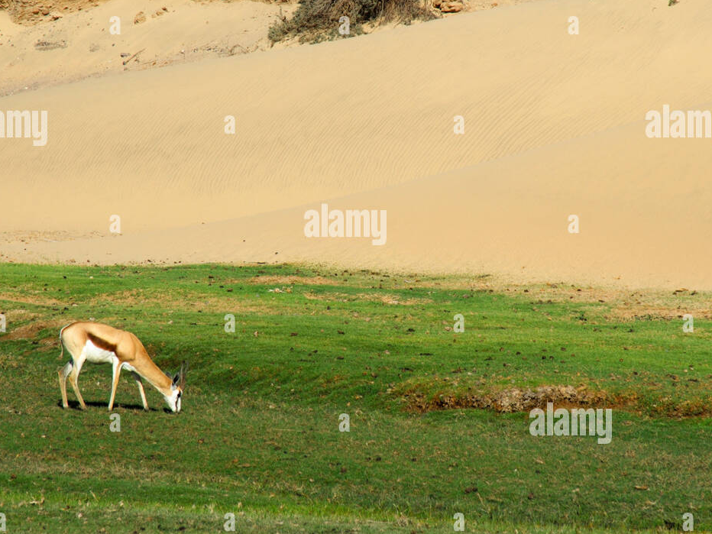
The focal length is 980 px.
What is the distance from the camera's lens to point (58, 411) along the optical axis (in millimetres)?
14997

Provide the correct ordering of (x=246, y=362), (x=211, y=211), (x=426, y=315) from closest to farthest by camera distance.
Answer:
(x=246, y=362) → (x=426, y=315) → (x=211, y=211)

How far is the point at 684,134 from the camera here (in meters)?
43.2

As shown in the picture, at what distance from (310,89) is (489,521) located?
46.8 m

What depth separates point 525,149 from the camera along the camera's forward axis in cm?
4787

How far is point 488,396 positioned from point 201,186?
35.0 metres

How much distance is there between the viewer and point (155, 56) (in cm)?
6800

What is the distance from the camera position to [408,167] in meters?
48.5

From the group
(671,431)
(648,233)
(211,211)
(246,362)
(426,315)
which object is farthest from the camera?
(211,211)

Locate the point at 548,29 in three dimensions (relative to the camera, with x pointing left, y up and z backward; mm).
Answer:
(-11239, 13903, -57161)

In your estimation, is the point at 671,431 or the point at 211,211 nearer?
the point at 671,431

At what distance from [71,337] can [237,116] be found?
40399 millimetres

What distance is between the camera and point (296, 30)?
6673cm

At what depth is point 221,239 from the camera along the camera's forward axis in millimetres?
40091

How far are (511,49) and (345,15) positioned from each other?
1458cm

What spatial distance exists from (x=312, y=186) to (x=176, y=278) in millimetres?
17974

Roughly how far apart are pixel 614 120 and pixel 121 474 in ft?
134

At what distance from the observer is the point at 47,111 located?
5668 cm

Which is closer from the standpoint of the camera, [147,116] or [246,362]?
[246,362]

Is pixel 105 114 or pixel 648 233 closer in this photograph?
pixel 648 233

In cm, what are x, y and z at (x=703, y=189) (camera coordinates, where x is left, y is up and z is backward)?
(-1370, 305, -3866)

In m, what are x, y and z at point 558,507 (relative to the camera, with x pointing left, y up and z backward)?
(-2.27, -2.71, -11.02)

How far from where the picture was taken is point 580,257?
35089mm
